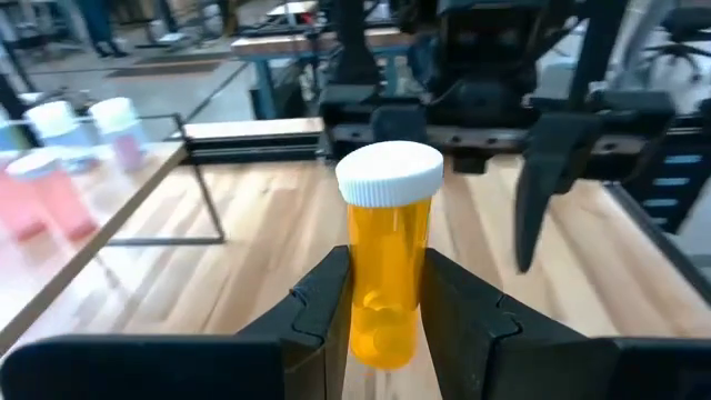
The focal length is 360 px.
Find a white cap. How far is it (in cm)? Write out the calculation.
Pixel: (389, 175)
Endpoints: (337, 176), (442, 171)
Size in the image = √((442 - 337)² + (176 - 171)²) = 105 px
Real size ≈ 2.6 cm
Depth = focal length · real size / size in the image = 360 · 2.6 / 105 = 8.9 cm
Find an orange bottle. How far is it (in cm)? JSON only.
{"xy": [388, 267], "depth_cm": 9.4}
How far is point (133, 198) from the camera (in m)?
0.310
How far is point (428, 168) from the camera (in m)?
0.085
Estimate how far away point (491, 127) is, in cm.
19.0
